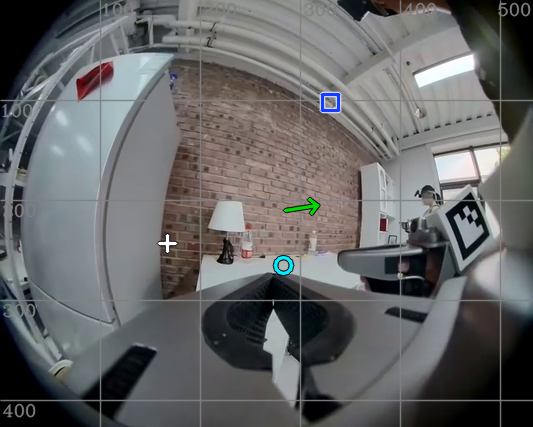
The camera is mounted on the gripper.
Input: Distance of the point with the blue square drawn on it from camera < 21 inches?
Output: No
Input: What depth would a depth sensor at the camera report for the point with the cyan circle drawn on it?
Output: 29.9 inches
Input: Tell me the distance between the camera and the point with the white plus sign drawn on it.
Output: 26.6 inches
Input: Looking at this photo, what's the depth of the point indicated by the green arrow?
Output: 47.1 inches
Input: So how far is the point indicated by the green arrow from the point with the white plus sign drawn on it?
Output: 50.1 inches
